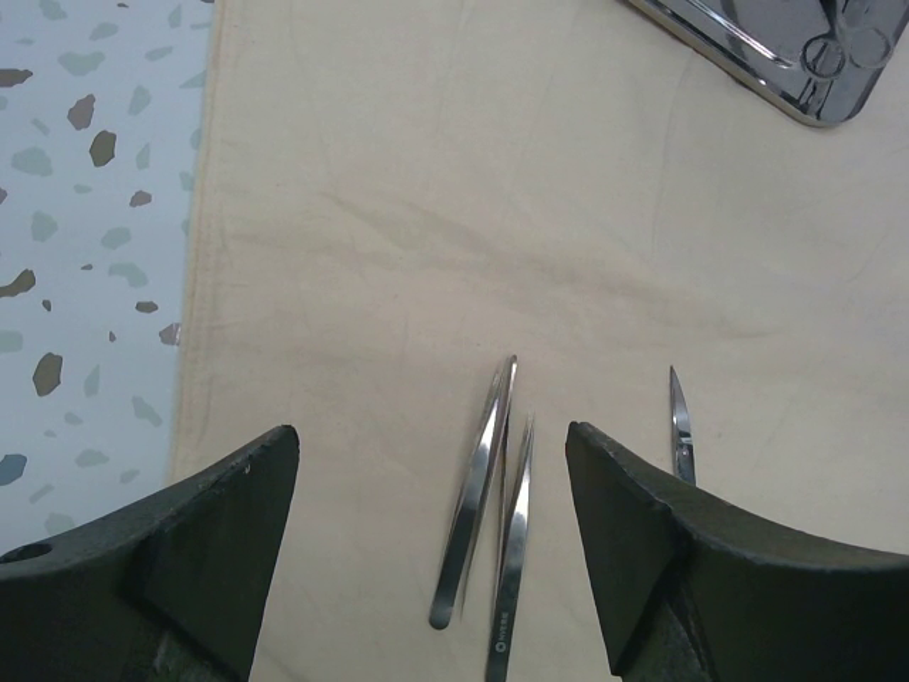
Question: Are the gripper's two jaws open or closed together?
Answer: The gripper's two jaws are open.

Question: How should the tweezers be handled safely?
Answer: Grip the body, avoiding the pointed tips.

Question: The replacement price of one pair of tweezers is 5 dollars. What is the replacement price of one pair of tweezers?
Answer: 5 dollars

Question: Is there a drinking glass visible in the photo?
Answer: No, there is no drinking glass visible in the photo.

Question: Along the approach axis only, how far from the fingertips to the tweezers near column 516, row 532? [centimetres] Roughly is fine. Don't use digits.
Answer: Three centimetres.

